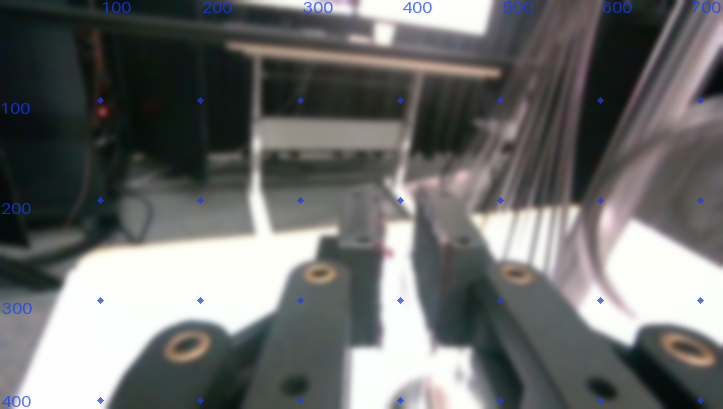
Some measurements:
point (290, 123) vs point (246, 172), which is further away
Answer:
point (246, 172)
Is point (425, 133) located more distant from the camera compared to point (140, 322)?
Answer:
yes
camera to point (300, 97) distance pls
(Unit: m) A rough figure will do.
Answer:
1.9
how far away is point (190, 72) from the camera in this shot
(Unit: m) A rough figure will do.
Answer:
1.4
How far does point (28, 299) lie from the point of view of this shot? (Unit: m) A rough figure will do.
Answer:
1.1
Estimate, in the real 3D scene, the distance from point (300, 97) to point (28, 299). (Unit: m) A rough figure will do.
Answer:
1.3
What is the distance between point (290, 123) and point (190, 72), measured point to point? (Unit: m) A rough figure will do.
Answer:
0.4
